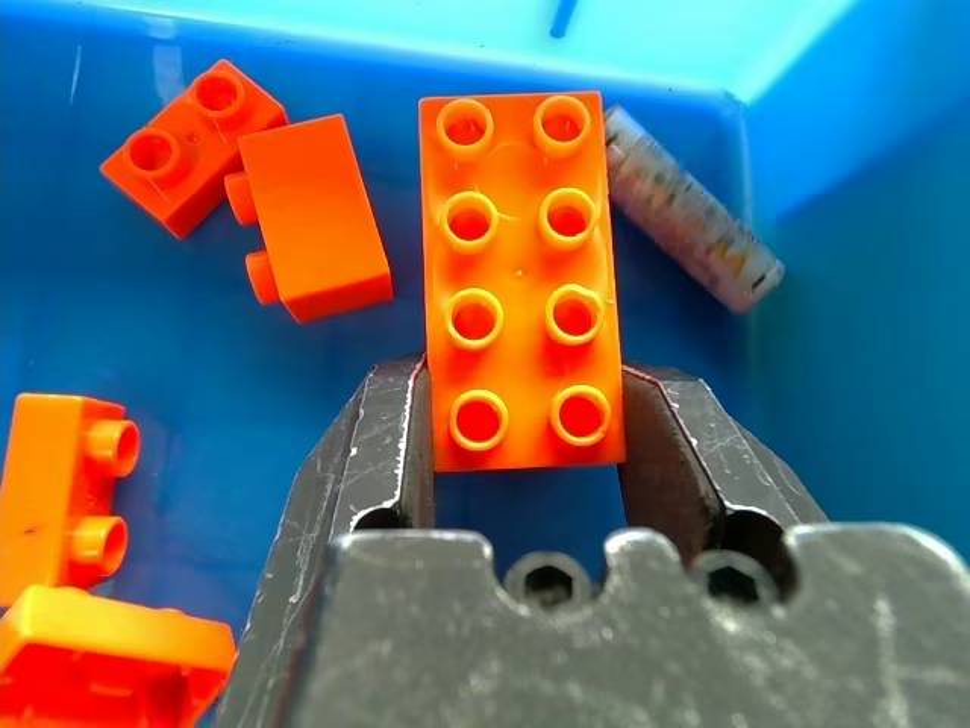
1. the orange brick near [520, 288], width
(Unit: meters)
0.029 m
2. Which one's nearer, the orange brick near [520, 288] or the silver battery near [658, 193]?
The orange brick
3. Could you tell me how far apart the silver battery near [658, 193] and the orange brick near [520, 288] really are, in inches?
1.9 in
